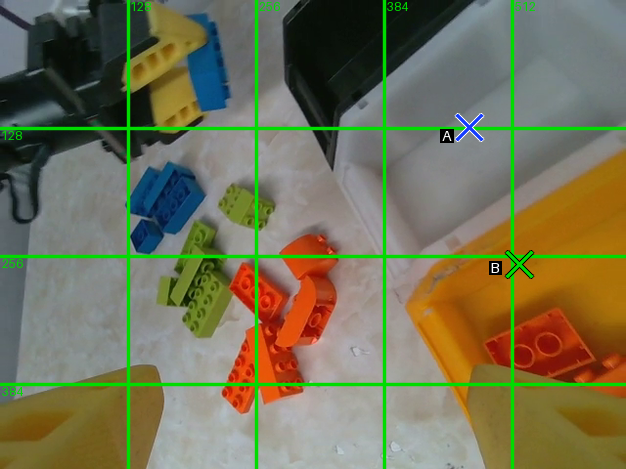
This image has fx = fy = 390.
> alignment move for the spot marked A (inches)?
4.7 in right; 0.9 in up
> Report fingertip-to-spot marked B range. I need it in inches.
approx. 7.5 in
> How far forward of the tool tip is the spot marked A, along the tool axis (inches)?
approx. 9.0 in
